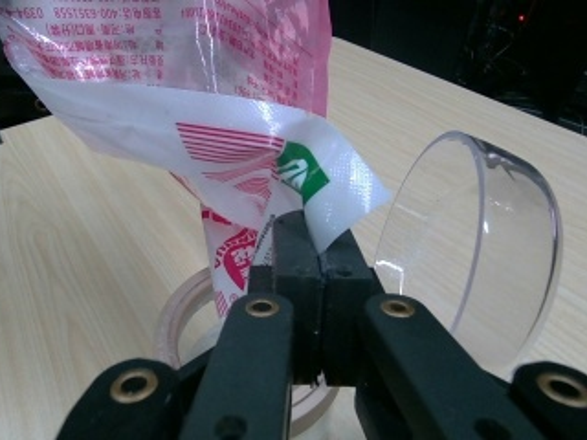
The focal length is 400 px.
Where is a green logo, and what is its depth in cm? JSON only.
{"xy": [301, 175], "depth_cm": 10.5}
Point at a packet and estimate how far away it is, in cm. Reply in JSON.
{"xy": [217, 109], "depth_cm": 9.6}
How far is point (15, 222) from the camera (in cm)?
34.4
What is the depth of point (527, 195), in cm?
9.2
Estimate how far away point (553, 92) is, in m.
1.45
